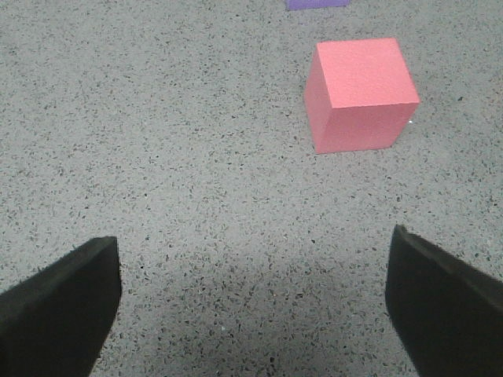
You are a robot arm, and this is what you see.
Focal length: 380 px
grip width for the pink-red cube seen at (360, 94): 8.2 cm.
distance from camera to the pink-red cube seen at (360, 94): 25.6 cm.
